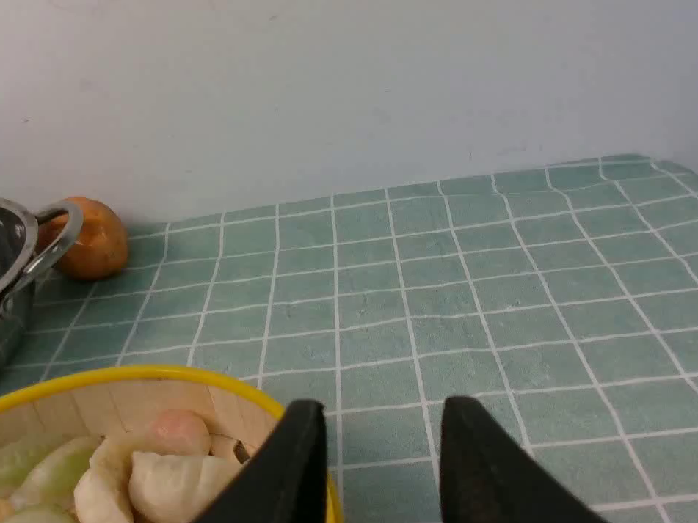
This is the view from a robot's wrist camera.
Input: what depth is the point at 509,328 at
Output: 412 mm
Input: what depth is the point at 648,220 at
Output: 502 mm
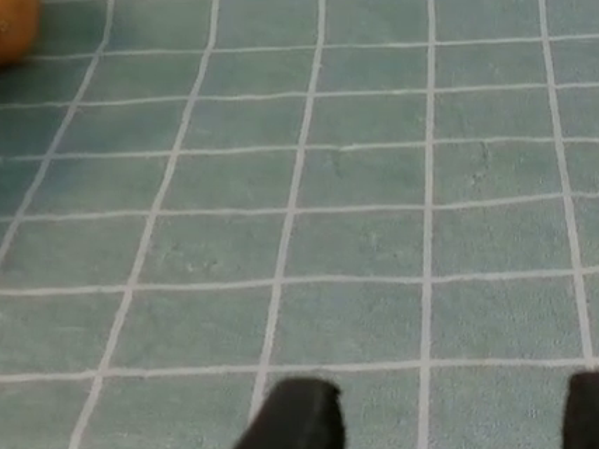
Input: what depth is the point at 270,135 at
Output: 484 mm
Input: what depth is the point at 253,37 at
Output: 550 mm
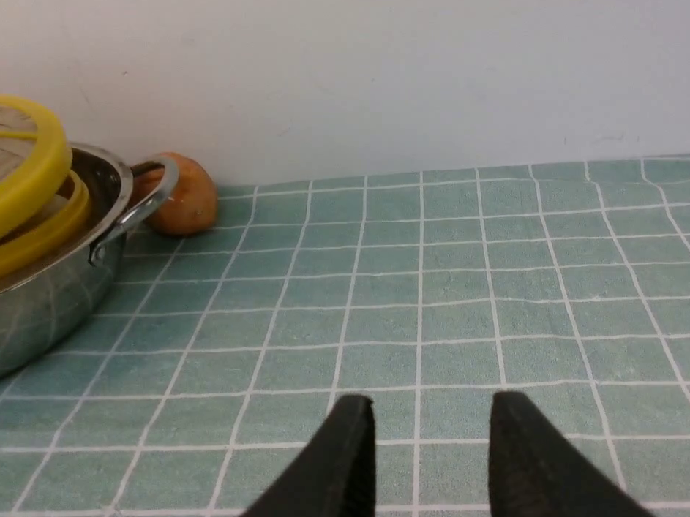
Input: what depth is the point at 572,159 at
Output: 572 mm
Input: what depth is the point at 224,455 at
Output: 342 mm
